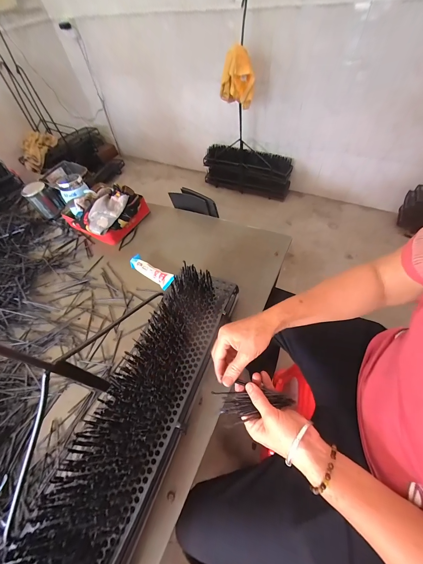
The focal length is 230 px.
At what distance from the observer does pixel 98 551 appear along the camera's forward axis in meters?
0.32

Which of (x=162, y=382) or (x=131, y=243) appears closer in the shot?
(x=162, y=382)

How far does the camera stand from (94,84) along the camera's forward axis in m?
1.84

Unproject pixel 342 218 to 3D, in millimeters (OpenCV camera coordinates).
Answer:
(805, -391, 1408)

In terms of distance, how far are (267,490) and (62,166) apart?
1182mm

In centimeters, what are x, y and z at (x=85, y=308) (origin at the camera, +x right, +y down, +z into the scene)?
(-33.4, 7.1, 60.6)

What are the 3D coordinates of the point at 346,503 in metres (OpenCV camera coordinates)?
(0.158, 0.259, 0.267)

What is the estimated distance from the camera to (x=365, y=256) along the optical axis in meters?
1.39

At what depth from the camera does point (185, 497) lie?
402 mm

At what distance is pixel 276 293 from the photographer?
669 mm

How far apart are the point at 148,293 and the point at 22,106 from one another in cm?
199.1

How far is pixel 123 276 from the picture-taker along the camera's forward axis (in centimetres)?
66.9

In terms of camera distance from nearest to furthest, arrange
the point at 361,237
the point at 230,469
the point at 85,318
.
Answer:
the point at 85,318 → the point at 230,469 → the point at 361,237

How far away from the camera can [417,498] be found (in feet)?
0.92

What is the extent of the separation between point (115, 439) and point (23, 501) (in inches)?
8.62

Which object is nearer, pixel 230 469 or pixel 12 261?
pixel 12 261

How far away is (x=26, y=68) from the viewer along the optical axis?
150.3 centimetres

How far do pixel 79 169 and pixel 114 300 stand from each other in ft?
2.05

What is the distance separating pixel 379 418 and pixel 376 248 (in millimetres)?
1435

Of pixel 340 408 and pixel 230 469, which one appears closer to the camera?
pixel 340 408

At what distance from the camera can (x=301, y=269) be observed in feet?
4.54

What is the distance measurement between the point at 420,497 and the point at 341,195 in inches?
68.13

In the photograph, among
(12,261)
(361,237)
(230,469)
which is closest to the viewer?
(12,261)
